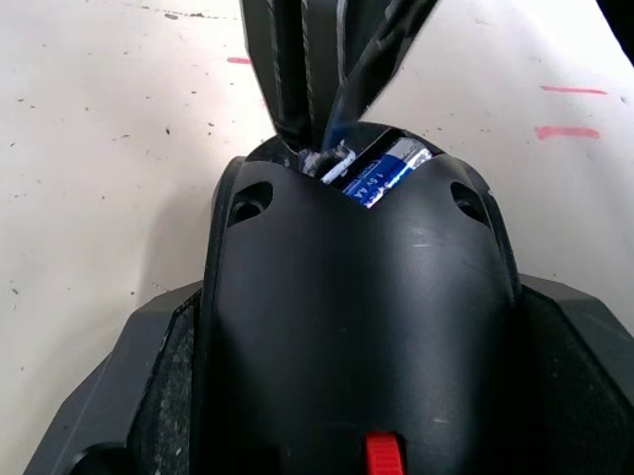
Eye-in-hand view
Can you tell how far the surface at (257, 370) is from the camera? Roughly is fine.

8 cm

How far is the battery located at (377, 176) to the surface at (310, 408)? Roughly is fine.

5 cm

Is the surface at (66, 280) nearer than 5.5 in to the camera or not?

Yes

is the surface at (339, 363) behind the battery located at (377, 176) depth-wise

No

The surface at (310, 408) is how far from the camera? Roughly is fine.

7 cm

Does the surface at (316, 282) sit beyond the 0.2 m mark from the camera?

No

